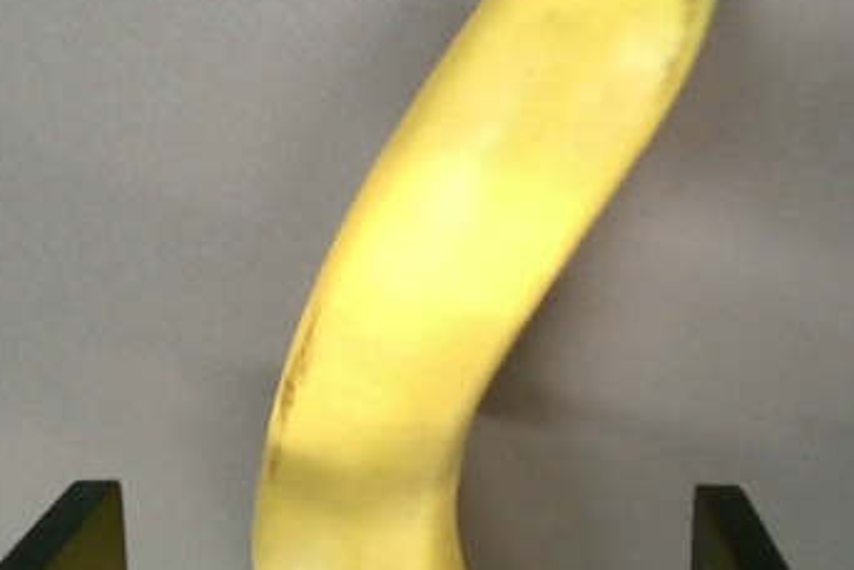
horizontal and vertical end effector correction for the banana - right 24 mm and up 77 mm
